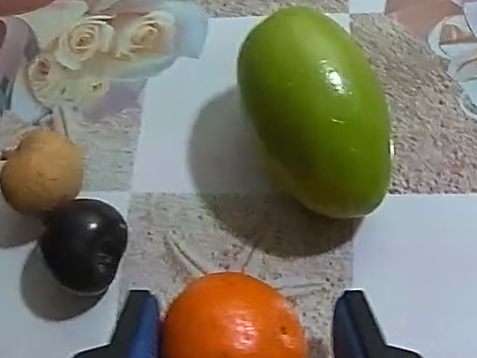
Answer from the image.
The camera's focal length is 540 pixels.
To crop the small orange at column 231, row 334 out of the photo while keeping the green fruit at column 314, row 104, which edge should you trim from: top or bottom?
Bottom.
Printing this photo line by line beginning at the top, would the small orange at column 231, row 334 start printing later than the green fruit at column 314, row 104?
Yes.
Suppose a hand passes sideways just in front of the lens, blocking the green fruit at column 314, row 104 earlier than the small orange at column 231, row 334. From which side, left or right, did it enter?
Right.
If columns are counted from the image's left edge, is the green fruit at column 314, row 104's column number minus the small orange at column 231, row 334's positive or negative?
Positive.
